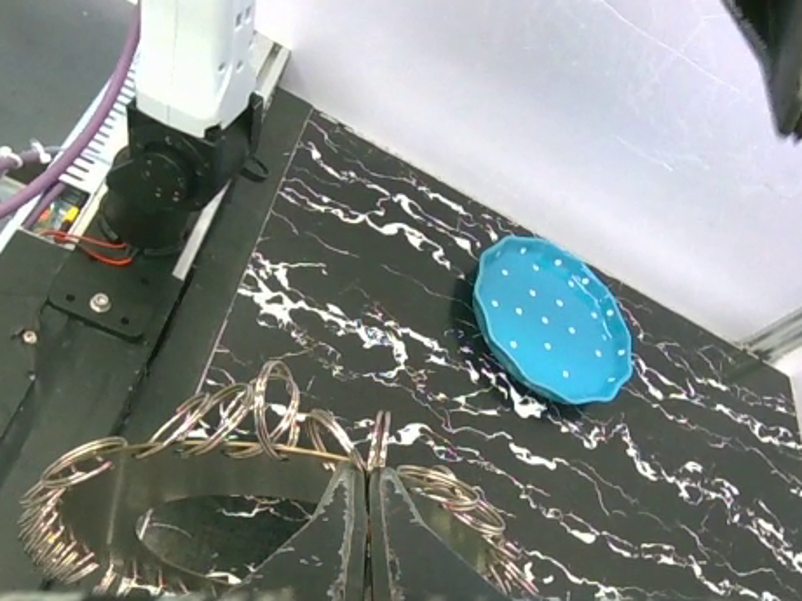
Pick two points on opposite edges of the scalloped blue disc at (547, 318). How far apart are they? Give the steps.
True size ≈ 19.6 cm
Edges: (493, 247), (611, 400)
Apparent size = √((611 - 493)² + (400 - 247)²) = 193 px
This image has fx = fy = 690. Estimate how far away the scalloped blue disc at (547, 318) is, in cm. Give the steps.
Distance from the camera = focal length · true size / apparent size = 690 · 19.6 / 193 = 70.1 cm
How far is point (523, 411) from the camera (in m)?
0.65
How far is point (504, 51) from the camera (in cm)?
68.0
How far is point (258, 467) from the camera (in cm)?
15.4
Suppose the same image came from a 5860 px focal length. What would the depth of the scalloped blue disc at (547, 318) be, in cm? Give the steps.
Distance from the camera = focal length · true size / apparent size = 5860 · 19.6 / 193 = 595.1 cm
